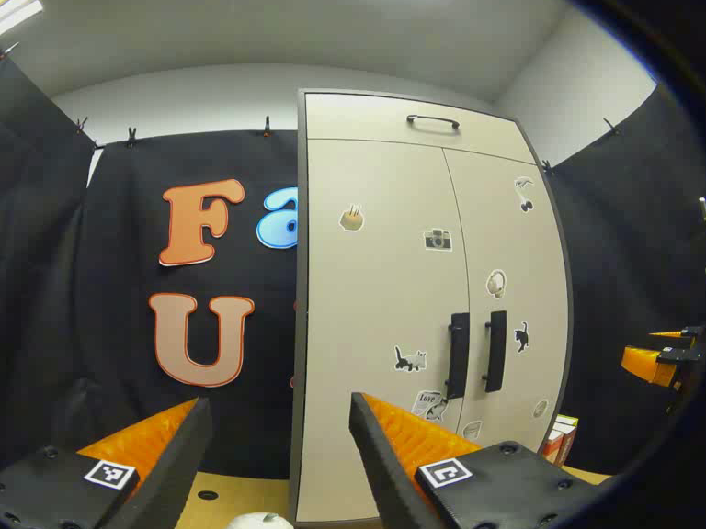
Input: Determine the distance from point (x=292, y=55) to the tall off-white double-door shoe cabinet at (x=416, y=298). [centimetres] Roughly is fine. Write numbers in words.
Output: Two hundred forty-eight centimetres
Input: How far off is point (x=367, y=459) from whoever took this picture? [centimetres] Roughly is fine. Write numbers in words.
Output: Ten centimetres
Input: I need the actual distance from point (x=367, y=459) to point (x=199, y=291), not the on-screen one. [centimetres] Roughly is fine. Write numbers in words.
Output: Eighty-five centimetres
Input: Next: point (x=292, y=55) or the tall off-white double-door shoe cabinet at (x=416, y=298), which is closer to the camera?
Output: The tall off-white double-door shoe cabinet at (x=416, y=298)
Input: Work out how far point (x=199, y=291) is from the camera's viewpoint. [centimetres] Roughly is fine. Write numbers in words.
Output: Eighty centimetres
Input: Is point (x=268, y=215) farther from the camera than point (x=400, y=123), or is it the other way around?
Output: Point (x=268, y=215)
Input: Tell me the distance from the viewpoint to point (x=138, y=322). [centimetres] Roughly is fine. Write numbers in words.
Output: Seventy-three centimetres
